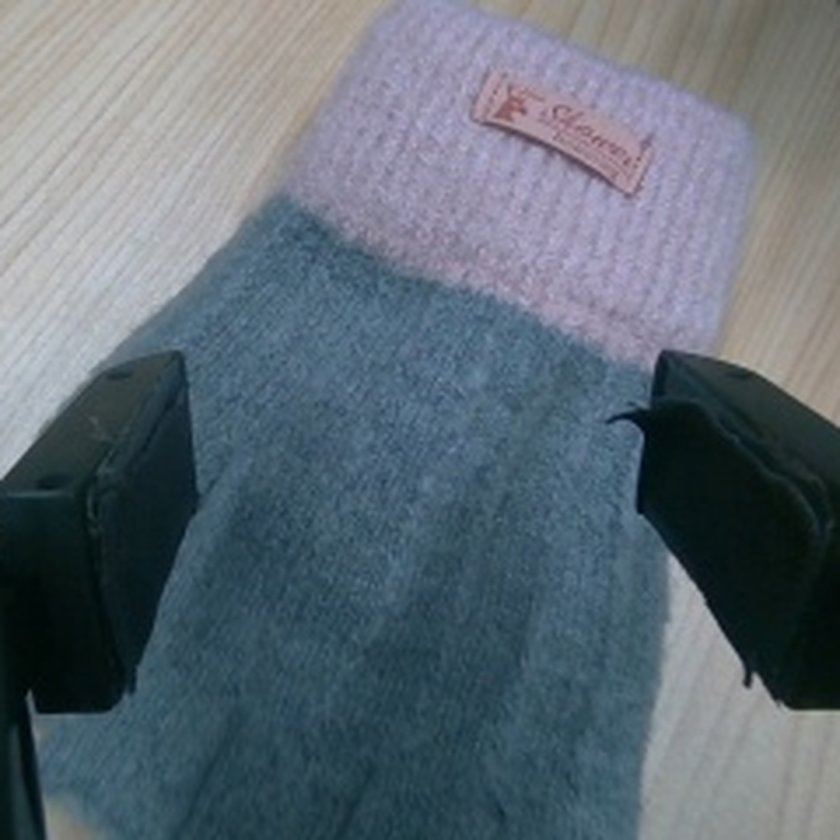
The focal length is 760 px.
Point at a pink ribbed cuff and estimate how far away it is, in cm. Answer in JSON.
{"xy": [442, 190], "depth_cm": 12.8}
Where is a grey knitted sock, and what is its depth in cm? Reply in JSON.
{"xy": [400, 666], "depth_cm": 11.5}
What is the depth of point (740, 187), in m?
0.139
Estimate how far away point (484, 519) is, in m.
0.122
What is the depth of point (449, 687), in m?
0.116
